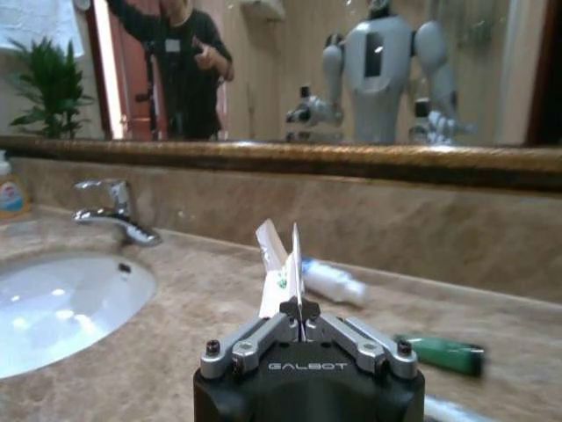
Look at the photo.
Depth to the spot at (187, 191), please.
Answer:
around 670 millimetres
Is the distance from the camera to the spot at (323, 334) smaller than the distance from the camera to the spot at (70, 98)? Reply YES or NO.
Answer:
YES
Along the viewing direction, how far away is the spot at (450, 372)?
Answer:
around 322 millimetres
What depth would a depth sensor at the camera report for the spot at (106, 85)?
Answer:
around 1656 millimetres
How far away does the spot at (423, 55) sit from the point where this was shot?
Answer:
around 1141 millimetres
How far away from the viewer does the spot at (478, 60) sit?
Answer:
around 1995 millimetres
